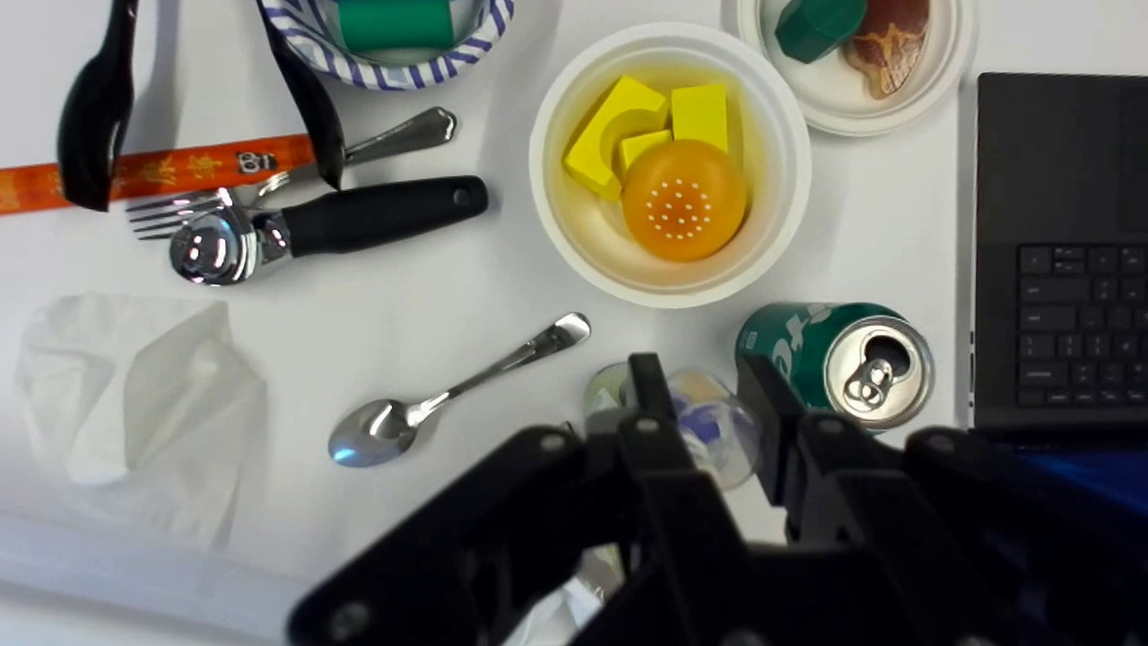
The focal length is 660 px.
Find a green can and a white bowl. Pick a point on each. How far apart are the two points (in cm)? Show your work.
Green can: at (850, 355), depth ≈ 30.7 cm
White bowl: at (675, 55), depth ≈ 36.8 cm
Offset across the image ≈ 18.0 cm
Depth offset = 36.8 - 30.7 = 6.1 cm
Total distance = √(offset across the image² + depth offset²) = √(18.0² + 6.1²) = 19.0 cm
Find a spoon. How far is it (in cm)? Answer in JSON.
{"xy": [372, 436], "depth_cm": 40.3}
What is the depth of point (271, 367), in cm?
40.4
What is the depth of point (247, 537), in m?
0.406
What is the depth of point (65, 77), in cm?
38.9
